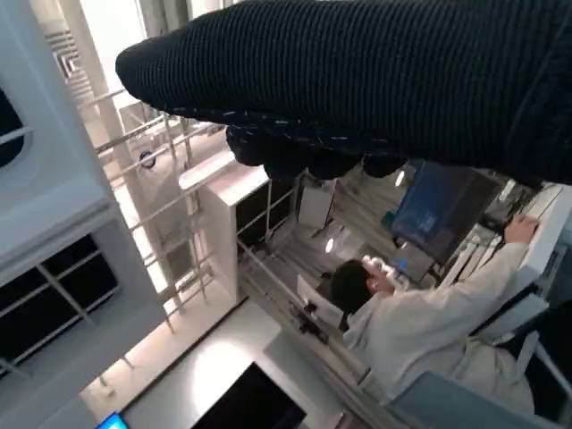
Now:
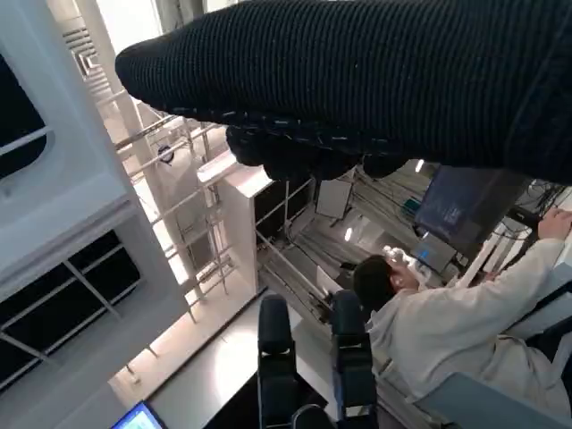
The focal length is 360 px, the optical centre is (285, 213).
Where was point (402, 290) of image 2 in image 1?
[377, 292]
